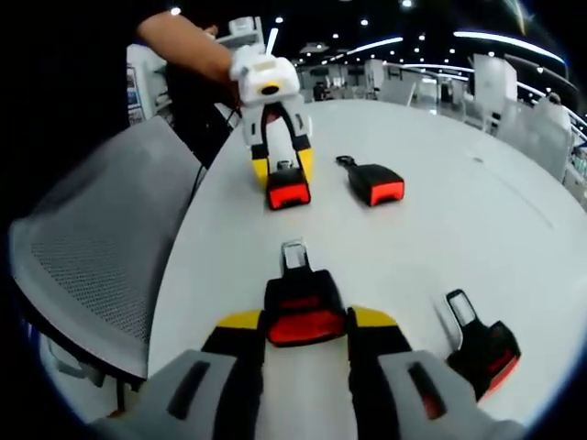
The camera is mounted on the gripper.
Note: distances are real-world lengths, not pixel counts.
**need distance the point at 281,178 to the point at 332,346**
approx. 0.191 metres

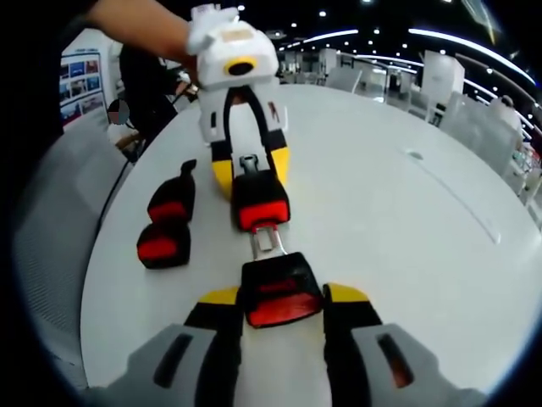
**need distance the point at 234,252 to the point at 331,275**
approx. 0.086 metres

